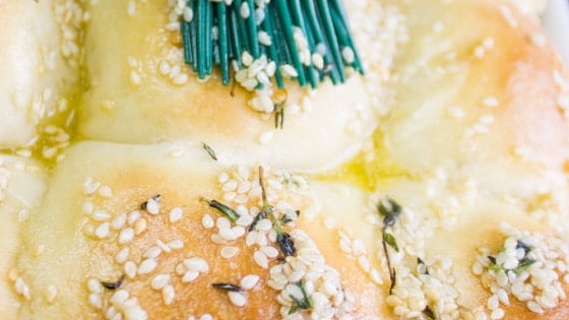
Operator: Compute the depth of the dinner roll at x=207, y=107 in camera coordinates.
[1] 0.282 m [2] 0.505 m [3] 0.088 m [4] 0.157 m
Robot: [1]
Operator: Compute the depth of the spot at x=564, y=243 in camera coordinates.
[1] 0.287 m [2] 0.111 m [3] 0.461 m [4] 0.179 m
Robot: [1]
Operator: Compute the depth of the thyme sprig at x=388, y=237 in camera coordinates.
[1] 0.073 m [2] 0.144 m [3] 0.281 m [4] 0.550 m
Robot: [3]
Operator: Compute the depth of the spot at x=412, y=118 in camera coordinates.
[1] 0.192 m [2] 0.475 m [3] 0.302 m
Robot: [3]
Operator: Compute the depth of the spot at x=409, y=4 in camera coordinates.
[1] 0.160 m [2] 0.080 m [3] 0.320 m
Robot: [3]
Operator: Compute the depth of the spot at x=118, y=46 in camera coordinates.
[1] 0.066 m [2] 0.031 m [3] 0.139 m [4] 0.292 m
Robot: [4]
